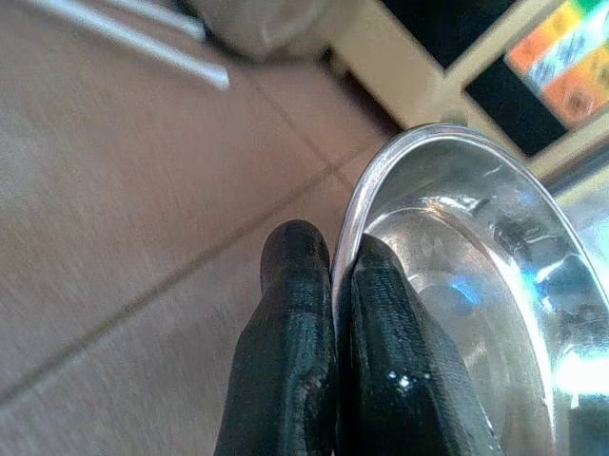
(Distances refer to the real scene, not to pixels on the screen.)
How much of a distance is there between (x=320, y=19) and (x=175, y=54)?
0.095 metres

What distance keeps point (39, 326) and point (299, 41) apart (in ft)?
0.689

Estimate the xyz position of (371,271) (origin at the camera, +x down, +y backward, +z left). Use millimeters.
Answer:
(8, -72, -12)

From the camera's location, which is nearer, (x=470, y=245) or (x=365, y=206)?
(x=365, y=206)

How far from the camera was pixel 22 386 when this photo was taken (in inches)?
3.44

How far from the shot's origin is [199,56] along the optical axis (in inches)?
8.14

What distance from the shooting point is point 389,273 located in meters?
0.072

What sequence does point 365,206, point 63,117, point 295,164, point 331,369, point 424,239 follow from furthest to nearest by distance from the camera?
1. point 295,164
2. point 424,239
3. point 63,117
4. point 365,206
5. point 331,369

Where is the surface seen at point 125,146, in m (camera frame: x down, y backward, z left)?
(-0.031, -0.144, 0.069)

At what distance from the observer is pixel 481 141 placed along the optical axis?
15.1 centimetres

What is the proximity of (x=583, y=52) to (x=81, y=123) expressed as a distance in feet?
0.905

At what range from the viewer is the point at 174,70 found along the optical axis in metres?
0.186

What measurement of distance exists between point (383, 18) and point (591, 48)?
0.130m

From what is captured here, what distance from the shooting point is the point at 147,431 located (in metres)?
0.097

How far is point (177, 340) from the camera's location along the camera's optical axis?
0.115 m

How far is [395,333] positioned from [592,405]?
0.159m

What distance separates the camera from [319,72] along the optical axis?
29.5cm

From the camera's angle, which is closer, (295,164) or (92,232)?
(92,232)

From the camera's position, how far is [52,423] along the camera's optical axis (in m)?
0.087

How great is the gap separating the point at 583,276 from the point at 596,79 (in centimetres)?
14.0

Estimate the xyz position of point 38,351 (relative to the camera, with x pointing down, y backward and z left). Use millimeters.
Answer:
(31, -93, 66)

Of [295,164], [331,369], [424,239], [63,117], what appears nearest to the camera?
[331,369]

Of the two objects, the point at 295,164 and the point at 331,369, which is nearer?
the point at 331,369
